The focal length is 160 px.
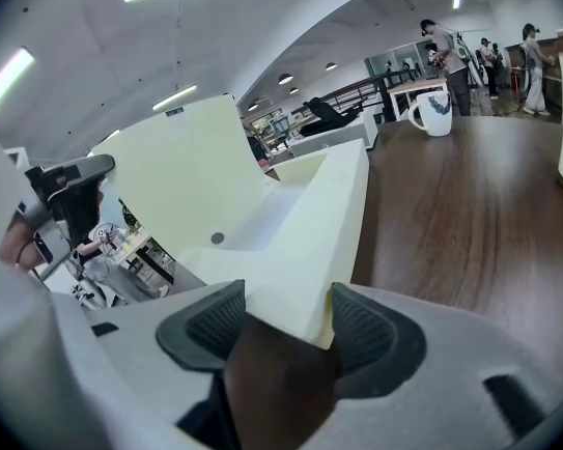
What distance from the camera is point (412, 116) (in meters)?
0.229

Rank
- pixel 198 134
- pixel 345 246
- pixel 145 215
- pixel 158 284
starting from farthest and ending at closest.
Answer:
pixel 158 284 > pixel 198 134 > pixel 145 215 > pixel 345 246

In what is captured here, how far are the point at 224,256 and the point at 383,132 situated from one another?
0.522 metres

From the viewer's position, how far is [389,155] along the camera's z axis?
267mm

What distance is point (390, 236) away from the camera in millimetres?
151

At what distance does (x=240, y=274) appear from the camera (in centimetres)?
12.1

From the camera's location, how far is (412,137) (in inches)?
10.64

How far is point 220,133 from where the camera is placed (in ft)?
0.910

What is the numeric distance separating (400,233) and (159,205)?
0.289 meters

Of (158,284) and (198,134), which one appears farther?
(158,284)

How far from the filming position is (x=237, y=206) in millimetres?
255

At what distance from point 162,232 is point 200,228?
5.3cm

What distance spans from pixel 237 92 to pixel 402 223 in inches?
203.56

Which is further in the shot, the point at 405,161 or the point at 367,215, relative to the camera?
the point at 405,161

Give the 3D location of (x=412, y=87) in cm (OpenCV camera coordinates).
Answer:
(162.2, -164.5, 111.9)

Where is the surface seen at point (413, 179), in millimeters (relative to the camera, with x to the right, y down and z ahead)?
(200, -63, 187)

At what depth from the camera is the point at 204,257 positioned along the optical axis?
153mm

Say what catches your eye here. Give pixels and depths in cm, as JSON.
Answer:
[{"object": "lid", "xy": [176, 177], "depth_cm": 22.9}]
